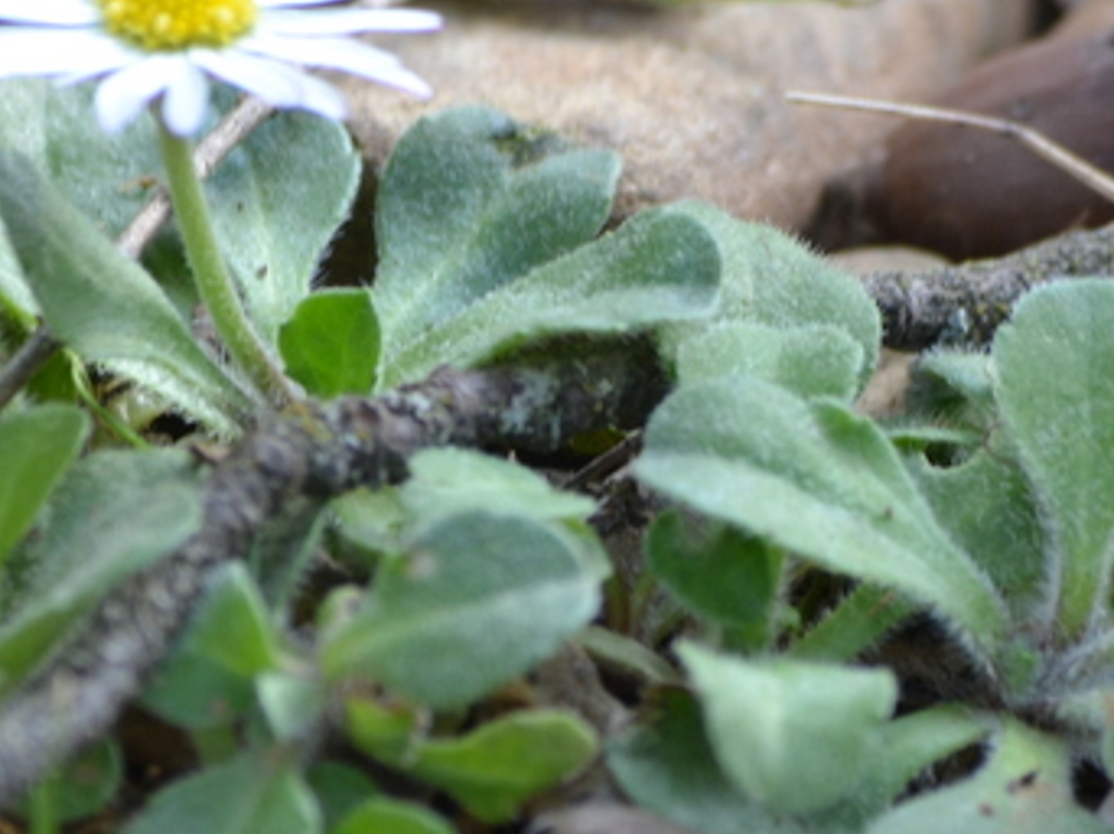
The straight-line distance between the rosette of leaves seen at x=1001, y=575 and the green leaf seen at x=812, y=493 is 1.2cm.
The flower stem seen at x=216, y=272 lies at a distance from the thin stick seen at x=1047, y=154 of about 5.2cm.
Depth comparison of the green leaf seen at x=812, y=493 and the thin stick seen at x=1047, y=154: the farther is the thin stick.
